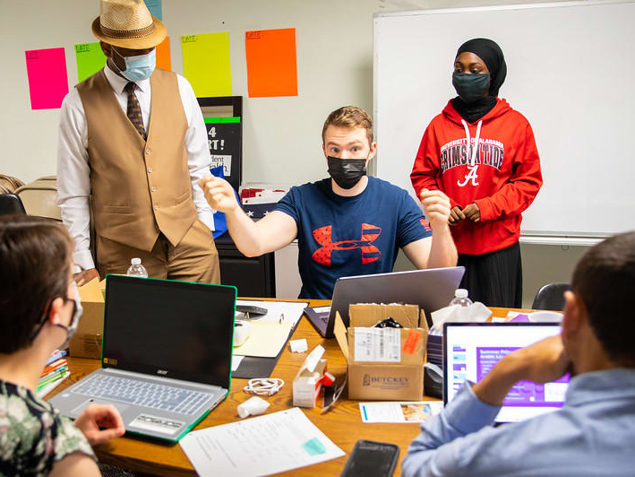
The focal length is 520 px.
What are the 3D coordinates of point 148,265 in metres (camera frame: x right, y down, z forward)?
(-0.68, 0.11, 2.07)

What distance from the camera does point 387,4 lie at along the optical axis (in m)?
2.85

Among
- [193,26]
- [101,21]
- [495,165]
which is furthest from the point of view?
[193,26]

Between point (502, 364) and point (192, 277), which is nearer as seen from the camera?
point (502, 364)

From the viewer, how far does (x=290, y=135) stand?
3152 mm

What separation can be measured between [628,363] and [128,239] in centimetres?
180

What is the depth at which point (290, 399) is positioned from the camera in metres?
1.19

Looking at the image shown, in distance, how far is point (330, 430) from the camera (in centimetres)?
106

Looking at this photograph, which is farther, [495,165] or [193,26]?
[193,26]

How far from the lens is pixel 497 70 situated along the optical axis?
2311mm

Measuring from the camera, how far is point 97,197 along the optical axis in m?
2.04

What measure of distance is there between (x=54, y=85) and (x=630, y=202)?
3.54 m

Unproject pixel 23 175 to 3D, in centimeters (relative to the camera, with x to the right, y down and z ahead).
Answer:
(-207, -44, 362)

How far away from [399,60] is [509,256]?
1.17 meters

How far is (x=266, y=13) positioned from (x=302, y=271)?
180 cm

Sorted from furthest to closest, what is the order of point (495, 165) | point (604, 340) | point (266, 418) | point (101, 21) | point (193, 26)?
point (193, 26), point (495, 165), point (101, 21), point (266, 418), point (604, 340)

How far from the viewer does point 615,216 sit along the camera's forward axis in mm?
2649

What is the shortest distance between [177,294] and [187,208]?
1.00 metres

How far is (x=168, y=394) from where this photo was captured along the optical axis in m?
1.18

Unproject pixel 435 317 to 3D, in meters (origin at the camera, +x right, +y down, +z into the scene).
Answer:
(0.31, 0.21, 1.36)

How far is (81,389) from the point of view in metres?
1.23

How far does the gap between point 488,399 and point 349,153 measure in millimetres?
1189

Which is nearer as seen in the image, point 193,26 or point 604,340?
point 604,340
